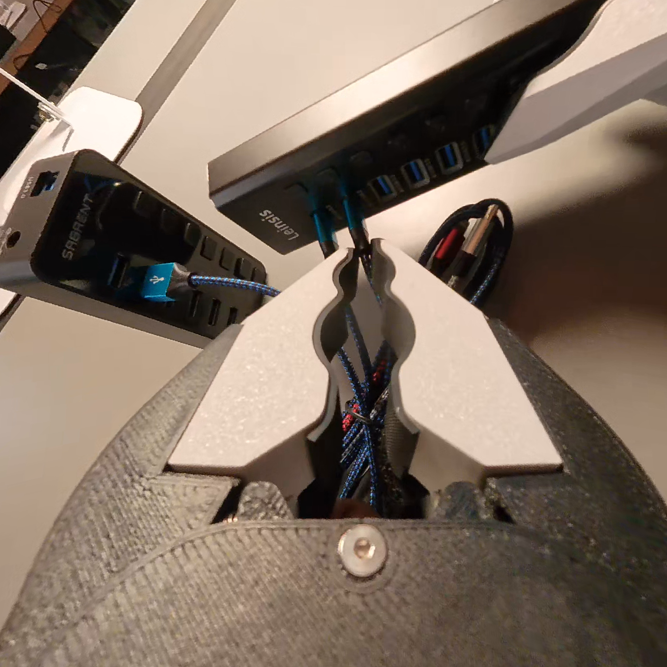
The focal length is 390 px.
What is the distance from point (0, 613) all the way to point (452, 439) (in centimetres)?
29.2

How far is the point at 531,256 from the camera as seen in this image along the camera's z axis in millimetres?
156

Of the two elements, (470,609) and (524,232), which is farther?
(524,232)

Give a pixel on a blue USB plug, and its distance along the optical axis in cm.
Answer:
(153, 282), 14.9 cm

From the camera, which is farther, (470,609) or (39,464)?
(39,464)

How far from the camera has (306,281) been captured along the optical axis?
0.11 m

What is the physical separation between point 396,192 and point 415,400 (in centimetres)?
9.7

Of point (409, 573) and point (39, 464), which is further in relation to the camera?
point (39, 464)

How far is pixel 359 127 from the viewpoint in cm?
11.7

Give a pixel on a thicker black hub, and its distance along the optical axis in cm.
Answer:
(123, 238), 14.4 cm

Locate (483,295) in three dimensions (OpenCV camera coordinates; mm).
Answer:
(56, -15, 141)

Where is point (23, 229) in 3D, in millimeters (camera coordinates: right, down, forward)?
(-97, -34, 128)

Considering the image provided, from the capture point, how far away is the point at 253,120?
266 mm

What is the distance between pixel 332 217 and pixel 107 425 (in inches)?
7.38

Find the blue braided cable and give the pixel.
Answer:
[352, 329]

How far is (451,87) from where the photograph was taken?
107 mm

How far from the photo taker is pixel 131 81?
1.204 ft

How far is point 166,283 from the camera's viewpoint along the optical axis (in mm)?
146

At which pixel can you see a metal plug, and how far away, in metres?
(468, 241), 0.141 metres

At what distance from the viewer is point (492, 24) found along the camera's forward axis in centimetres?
10.0

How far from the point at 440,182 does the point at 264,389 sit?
0.11 meters
